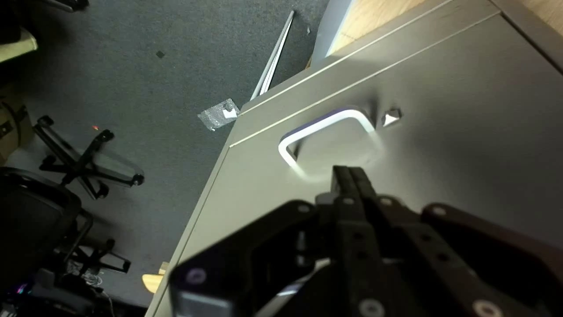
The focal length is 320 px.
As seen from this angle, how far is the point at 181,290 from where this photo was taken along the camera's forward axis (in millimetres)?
85

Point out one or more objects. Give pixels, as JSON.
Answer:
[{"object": "handle", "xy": [321, 124]}]
